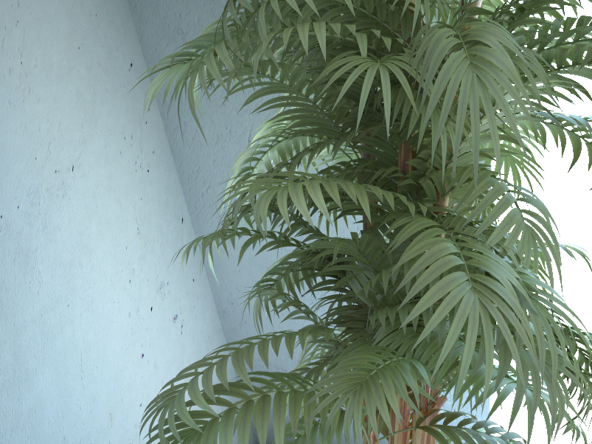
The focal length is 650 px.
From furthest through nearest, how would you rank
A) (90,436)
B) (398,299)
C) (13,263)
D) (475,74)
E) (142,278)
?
(142,278) → (90,436) → (13,263) → (398,299) → (475,74)

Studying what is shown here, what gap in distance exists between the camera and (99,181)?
6.56ft

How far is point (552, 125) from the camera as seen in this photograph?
1226 millimetres

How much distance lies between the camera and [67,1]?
1.85m

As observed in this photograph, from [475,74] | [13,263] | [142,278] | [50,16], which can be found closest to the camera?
[475,74]

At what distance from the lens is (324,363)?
1140 millimetres

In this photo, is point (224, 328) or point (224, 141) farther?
point (224, 328)

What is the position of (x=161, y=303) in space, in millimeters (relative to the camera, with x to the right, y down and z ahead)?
(-490, 296, 2357)

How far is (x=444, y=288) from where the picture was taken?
0.71 meters

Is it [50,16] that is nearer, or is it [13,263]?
[13,263]

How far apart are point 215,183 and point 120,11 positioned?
67 centimetres

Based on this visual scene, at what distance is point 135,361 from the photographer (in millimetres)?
2212

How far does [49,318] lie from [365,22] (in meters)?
1.25

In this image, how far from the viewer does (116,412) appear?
2115 millimetres

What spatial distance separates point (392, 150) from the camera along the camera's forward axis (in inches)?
46.1

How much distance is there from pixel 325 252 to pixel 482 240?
28 centimetres

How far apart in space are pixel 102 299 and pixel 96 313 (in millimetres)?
47

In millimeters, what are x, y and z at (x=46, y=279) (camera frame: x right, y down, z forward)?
(-692, 160, 1790)

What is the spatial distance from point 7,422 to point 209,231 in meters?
1.09

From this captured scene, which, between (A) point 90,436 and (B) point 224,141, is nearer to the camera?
(A) point 90,436

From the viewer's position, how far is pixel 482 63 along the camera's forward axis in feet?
2.29

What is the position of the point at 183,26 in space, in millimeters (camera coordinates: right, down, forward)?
(-358, -622, 2104)

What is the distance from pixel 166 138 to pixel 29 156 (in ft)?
2.28
